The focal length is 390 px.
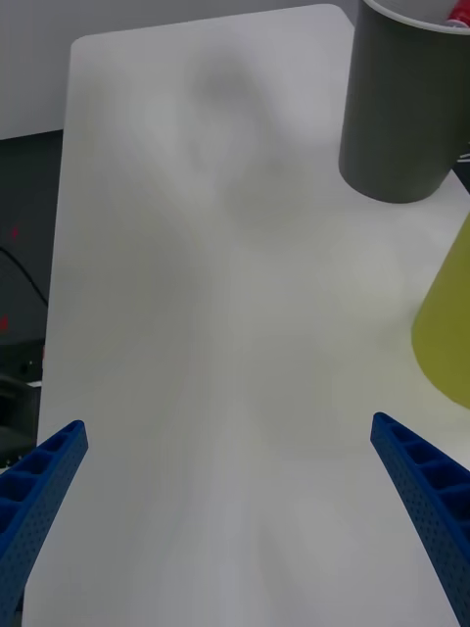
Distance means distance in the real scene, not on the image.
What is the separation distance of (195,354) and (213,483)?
0.456 feet

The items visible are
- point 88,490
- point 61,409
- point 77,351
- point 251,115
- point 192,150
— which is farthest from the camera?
point 251,115

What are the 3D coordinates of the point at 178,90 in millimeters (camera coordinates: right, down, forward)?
(-99, -426, 720)

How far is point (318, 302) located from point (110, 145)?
44.4 centimetres

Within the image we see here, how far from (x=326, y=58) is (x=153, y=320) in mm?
662

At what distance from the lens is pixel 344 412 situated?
1.310 ft

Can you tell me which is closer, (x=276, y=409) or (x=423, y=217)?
(x=276, y=409)

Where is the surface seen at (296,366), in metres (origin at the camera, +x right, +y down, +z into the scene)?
(0.072, 0.056, 0.427)

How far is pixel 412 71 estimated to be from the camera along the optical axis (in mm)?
387

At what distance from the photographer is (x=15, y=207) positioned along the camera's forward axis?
1626mm

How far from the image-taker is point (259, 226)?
536mm

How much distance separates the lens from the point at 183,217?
54.9 centimetres

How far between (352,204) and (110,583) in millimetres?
529

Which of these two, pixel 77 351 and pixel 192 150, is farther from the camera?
pixel 192 150

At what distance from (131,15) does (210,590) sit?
1907 mm

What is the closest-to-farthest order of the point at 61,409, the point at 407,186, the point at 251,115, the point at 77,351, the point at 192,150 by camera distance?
the point at 61,409, the point at 77,351, the point at 407,186, the point at 192,150, the point at 251,115

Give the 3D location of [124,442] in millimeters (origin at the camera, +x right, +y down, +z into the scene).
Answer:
(-107, 127, 387)

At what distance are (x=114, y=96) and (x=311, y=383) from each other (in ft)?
2.13

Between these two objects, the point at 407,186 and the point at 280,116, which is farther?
the point at 280,116

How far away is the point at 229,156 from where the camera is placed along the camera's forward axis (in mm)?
617

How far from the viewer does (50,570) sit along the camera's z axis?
328 millimetres

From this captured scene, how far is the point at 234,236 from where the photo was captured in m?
0.53

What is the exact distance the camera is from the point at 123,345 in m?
0.44
